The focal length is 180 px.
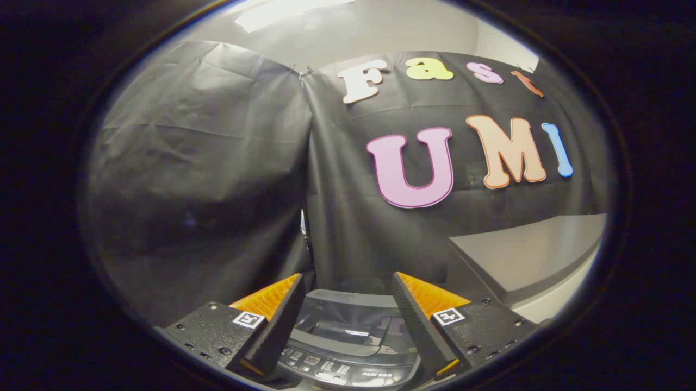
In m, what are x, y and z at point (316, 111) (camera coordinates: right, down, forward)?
(-0.164, -0.483, 0.712)

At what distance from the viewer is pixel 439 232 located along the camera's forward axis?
20.28 inches

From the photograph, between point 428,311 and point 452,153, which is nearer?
point 428,311

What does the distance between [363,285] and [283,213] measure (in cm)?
42.8

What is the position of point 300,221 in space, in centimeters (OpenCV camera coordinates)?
(-20.7, 8.9, 69.6)

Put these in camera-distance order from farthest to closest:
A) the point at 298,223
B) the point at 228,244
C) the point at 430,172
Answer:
the point at 298,223, the point at 430,172, the point at 228,244

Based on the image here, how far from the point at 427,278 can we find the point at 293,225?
533mm

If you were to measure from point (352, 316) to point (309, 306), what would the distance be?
0.124 meters

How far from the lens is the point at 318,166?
2.238 feet

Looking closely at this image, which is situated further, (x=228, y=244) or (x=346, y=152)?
(x=346, y=152)

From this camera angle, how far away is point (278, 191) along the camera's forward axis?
591 mm

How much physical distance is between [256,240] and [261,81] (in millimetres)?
768

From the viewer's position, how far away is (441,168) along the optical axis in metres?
0.514

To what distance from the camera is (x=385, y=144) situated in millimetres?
595

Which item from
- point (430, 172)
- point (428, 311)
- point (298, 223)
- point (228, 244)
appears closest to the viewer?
point (428, 311)

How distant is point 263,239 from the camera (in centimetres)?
52.8

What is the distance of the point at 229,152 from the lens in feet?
1.432

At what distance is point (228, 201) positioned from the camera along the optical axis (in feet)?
1.405

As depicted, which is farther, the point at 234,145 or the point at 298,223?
the point at 298,223

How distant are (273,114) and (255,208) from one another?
1.445 feet

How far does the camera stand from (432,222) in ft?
1.729

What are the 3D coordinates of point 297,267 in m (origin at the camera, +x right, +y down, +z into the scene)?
(-0.209, 0.285, 0.619)

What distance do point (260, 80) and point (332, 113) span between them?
0.403m
